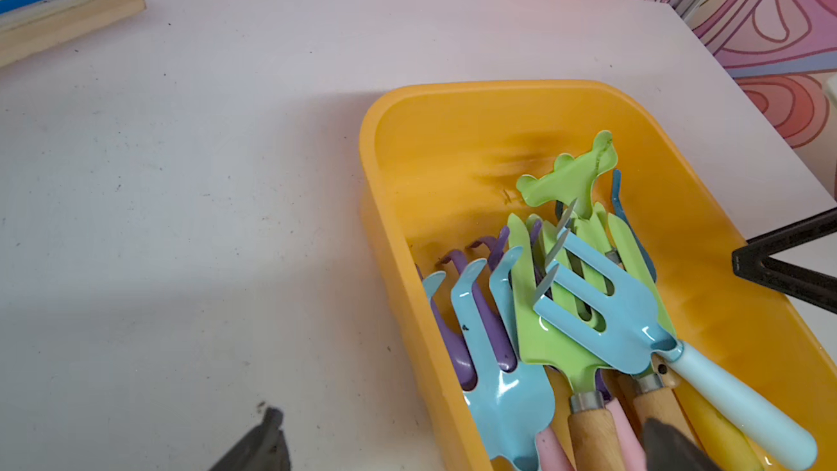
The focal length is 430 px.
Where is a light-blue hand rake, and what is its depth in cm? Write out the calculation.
Pixel: (609, 307)
Edge pixels: (544, 265), (814, 461)
Apparent size = √((814 − 544)² + (461 − 265)²) = 334 px
True size ≈ 18.6 cm
Depth = focal length × true size ÷ apparent size = 430 × 18.6 ÷ 334 = 23.9 cm
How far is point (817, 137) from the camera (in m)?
0.631
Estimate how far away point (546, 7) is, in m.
0.533
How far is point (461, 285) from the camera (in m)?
0.233
